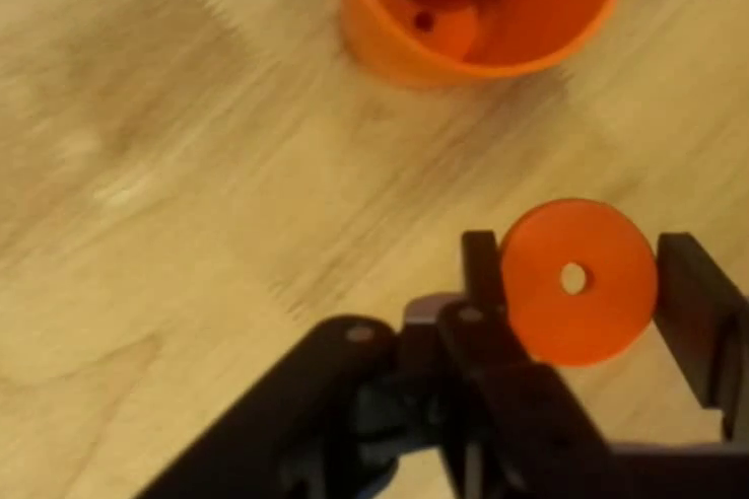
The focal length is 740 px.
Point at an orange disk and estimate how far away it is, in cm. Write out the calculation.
Position in the image: (575, 326)
Edge pixels: (567, 198), (594, 362)
Size in the image = sqrt((594 - 567)^2 + (362 - 198)^2) = 166 px
True size: about 3.7 cm
Distance = focal length * true size / size in the image = 740 * 3.7 / 166 = 16.5 cm
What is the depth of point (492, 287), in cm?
13.8
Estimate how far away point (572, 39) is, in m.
0.189
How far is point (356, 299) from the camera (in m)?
0.259
